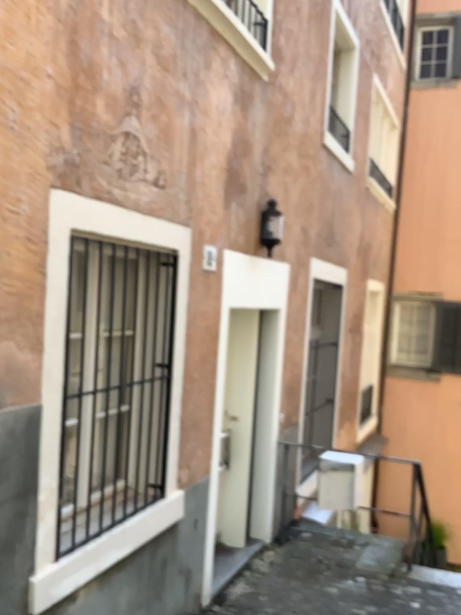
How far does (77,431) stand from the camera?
348cm

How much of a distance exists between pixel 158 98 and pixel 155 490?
2.18 meters

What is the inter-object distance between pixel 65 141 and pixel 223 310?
208 cm

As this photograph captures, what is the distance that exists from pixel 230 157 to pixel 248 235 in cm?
62

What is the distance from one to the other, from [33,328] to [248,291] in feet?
8.16

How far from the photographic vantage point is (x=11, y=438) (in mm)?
2584

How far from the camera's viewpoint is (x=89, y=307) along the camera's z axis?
3580 millimetres

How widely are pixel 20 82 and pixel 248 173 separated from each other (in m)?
2.45

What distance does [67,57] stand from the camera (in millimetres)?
2788

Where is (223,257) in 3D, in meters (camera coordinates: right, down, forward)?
(-0.04, -0.34, 4.58)

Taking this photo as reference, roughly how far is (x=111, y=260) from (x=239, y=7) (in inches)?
81.5

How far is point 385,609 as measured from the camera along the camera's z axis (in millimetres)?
4549

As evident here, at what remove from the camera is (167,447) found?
3903 millimetres

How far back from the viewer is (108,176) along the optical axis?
313cm

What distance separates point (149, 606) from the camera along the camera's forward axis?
3762 millimetres

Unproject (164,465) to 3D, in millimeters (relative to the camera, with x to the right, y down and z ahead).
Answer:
(-385, 926, 3910)

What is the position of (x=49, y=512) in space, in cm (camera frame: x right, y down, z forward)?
(-76, 86, 281)

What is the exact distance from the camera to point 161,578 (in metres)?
3.89
